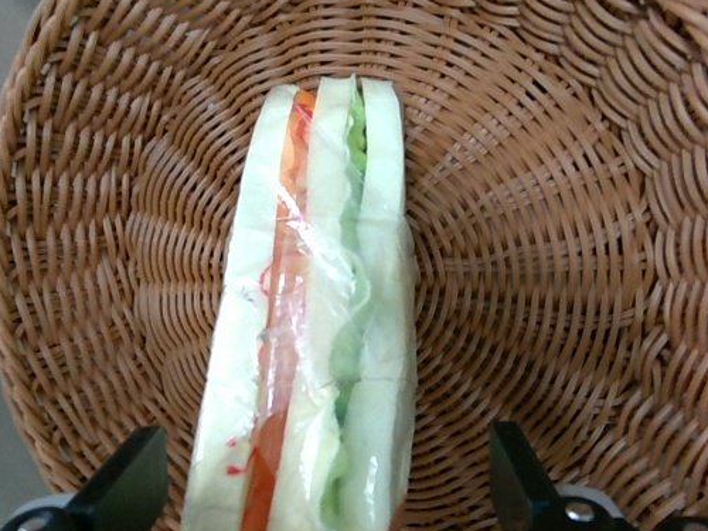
Prompt: how much do we translate the arm in the plane at right angles to the fingers to target the sandwich at 310,366
(A) left: 0 in, then up: 1 in
(B) left: 0 in, then down: 1 in
Response: A

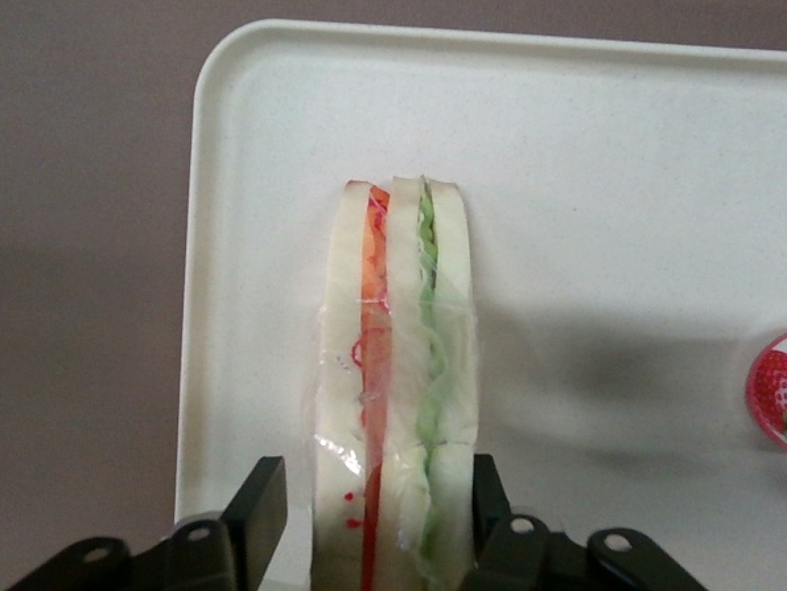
Prompt: how much do we translate the arm in the plane at right angles to the fingers to target the tray at 615,161
(A) right: 4 in, then up: 4 in
(B) left: 4 in, then up: 4 in
(C) right: 4 in, then down: 4 in
(D) left: 4 in, then down: 4 in
Response: A

